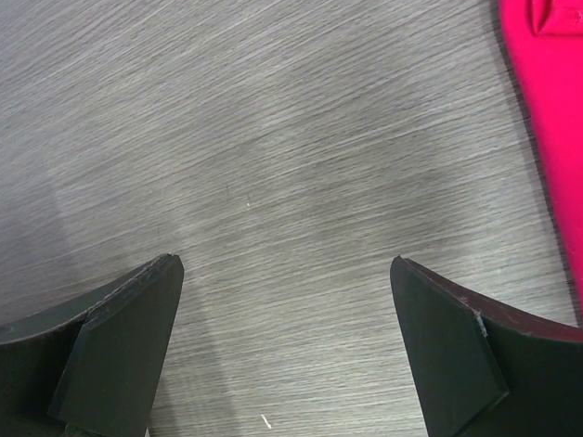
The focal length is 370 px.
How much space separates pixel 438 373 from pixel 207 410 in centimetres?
20.8

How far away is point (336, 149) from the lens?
217 millimetres

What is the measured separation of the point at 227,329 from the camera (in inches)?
9.78

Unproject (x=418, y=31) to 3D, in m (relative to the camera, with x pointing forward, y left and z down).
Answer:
(0.198, -0.069, -0.103)

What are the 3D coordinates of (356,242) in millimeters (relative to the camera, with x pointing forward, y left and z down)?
(217, -38, 14)

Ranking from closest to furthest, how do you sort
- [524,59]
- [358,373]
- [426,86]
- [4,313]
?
1. [524,59]
2. [426,86]
3. [358,373]
4. [4,313]

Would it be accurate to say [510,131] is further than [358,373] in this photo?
No

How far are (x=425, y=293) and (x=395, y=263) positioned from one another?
0.113 ft

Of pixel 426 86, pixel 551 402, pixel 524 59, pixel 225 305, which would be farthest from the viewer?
pixel 225 305

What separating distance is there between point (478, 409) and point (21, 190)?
13.93 inches

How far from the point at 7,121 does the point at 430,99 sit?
32.9 cm

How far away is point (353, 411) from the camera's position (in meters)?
0.224

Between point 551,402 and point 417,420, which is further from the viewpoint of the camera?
point 417,420

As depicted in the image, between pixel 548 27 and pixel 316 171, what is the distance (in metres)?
0.131

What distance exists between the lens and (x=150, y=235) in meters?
0.264

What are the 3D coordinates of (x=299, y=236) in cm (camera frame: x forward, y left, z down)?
(22.8, -0.5, 1.1)

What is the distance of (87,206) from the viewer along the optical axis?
281 millimetres

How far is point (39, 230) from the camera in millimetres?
299

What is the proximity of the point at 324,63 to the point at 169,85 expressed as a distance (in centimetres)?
10.9

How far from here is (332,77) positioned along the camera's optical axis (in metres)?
0.214

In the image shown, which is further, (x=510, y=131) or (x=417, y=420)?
(x=417, y=420)

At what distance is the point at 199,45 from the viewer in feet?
0.791

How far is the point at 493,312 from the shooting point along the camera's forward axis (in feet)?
0.288
